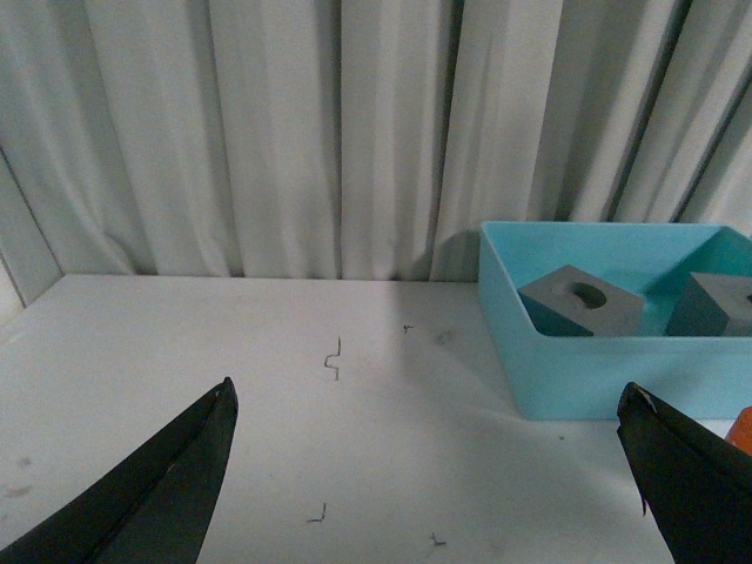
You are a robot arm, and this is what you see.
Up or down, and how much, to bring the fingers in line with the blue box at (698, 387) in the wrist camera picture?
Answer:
down by 21.1 centimetres
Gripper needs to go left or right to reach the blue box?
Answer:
right
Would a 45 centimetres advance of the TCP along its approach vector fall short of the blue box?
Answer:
no
